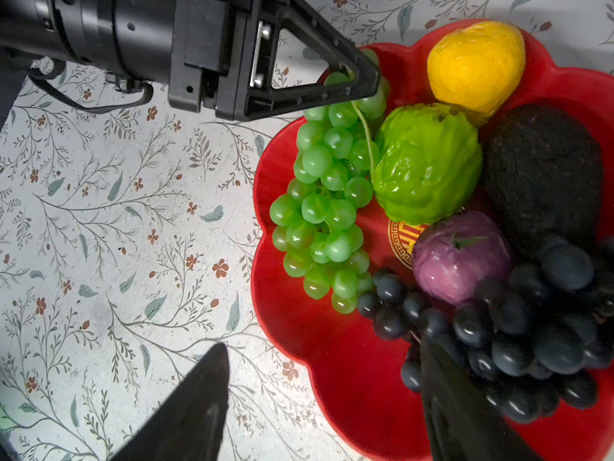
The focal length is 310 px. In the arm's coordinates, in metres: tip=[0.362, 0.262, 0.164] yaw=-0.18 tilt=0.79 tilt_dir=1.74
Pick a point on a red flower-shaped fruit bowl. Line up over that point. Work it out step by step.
Red flower-shaped fruit bowl: pixel (368, 404)
Where the gripper would land: (382, 316)
Offset right in the picture ≈ -0.011 m
Offset up in the picture ≈ -0.047 m
Picture right, in the arm's axes = (cos(yaw), sin(yaw)) = (cos(-0.18), sin(-0.18)) = (0.984, -0.179)
Picture up, in the arm's axes = (-sin(yaw), cos(yaw)) = (0.179, 0.984)
Move = offset right × picture right + offset up × picture up = -0.011 × (0.984, -0.179) + (-0.047) × (0.179, 0.984) = (-0.019, -0.044) m
Target = tip + move = (0.362, 0.262) + (-0.019, -0.044) = (0.343, 0.218) m
Length of the move = √((-0.019)² + (-0.044)²) = 0.048 m
Lined up to begin with (within 0.02 m)? 0.048 ≥ 0.02, so no
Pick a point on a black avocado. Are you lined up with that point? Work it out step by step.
Black avocado: pixel (542, 156)
Where the gripper would land: (382, 316)
Offset right in the picture ≈ 0.093 m
Offset up in the picture ≈ 0.079 m
Picture right, in the arm's axes = (cos(yaw), sin(yaw)) = (cos(-0.18), sin(-0.18)) = (0.984, -0.179)
Picture up, in the arm's axes = (-sin(yaw), cos(yaw)) = (0.179, 0.984)
Move = offset right × picture right + offset up × picture up = 0.093 × (0.984, -0.179) + 0.079 × (0.179, 0.984) = (0.106, 0.061) m
Target = tip + move = (0.362, 0.262) + (0.106, 0.061) = (0.468, 0.323) m
Length of the move = √(0.106² + 0.061²) = 0.122 m
Lined up (within 0.02 m)? 0.122 ≥ 0.02, so no
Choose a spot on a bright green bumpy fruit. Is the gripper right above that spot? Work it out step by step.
Bright green bumpy fruit: pixel (426, 173)
Where the gripper would land: (382, 316)
Offset right in the picture ≈ 0.034 m
Offset up in the picture ≈ 0.075 m
Picture right, in the arm's axes = (cos(yaw), sin(yaw)) = (cos(-0.18), sin(-0.18)) = (0.984, -0.179)
Picture up, in the arm's axes = (-sin(yaw), cos(yaw)) = (0.179, 0.984)
Move = offset right × picture right + offset up × picture up = 0.034 × (0.984, -0.179) + 0.075 × (0.179, 0.984) = (0.047, 0.068) m
Target = tip + move = (0.362, 0.262) + (0.047, 0.068) = (0.409, 0.330) m
Length of the move = √(0.047² + 0.068²) = 0.083 m
Lined up (within 0.02 m)? 0.083 ≥ 0.02, so no
